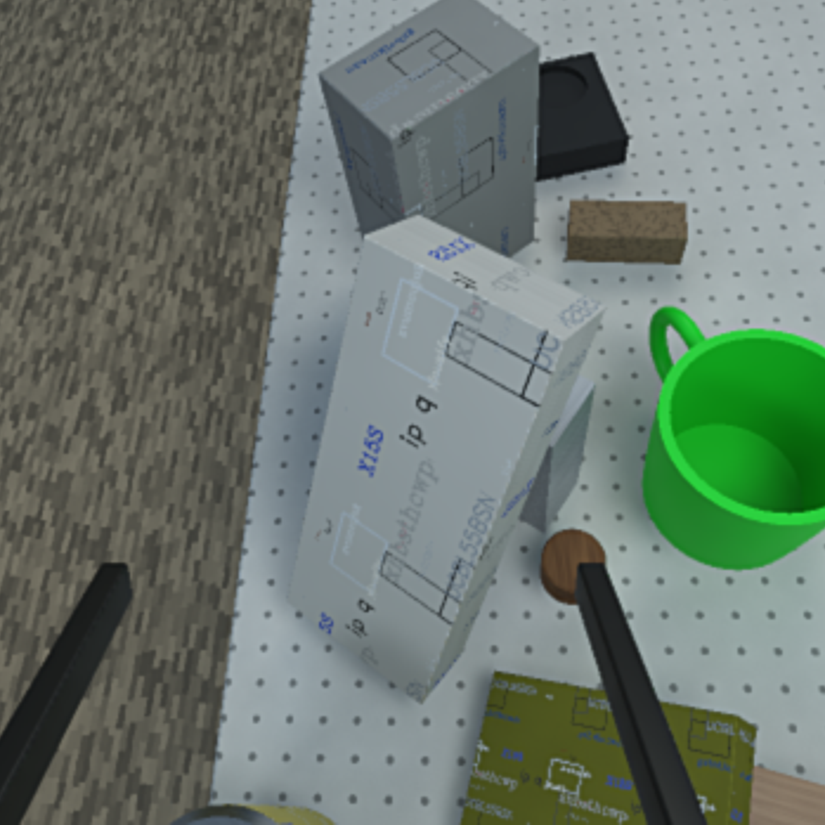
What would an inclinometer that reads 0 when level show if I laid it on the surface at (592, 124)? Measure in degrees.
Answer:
Approximately 0°.
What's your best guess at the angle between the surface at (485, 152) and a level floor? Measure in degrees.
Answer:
Approximately 90°.
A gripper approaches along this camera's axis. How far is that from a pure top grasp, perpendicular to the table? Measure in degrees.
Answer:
Approximately 27°.
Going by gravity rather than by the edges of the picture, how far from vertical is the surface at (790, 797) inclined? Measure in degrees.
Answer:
Approximately 90°.
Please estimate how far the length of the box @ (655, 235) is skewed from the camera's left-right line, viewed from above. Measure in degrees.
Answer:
Approximately 7°.
